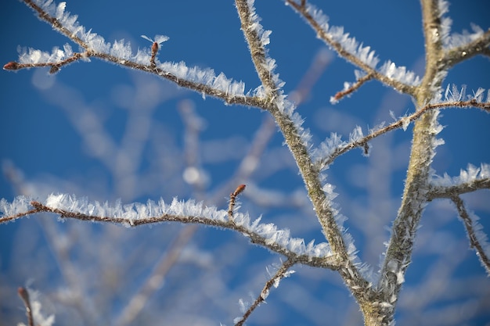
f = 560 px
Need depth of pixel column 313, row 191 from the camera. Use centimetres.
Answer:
19.6 cm
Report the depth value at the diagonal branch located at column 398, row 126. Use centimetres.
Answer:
19.3 cm
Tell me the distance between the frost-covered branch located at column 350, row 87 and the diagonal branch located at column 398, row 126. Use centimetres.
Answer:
2.9 cm
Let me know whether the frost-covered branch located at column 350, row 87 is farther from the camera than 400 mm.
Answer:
nope
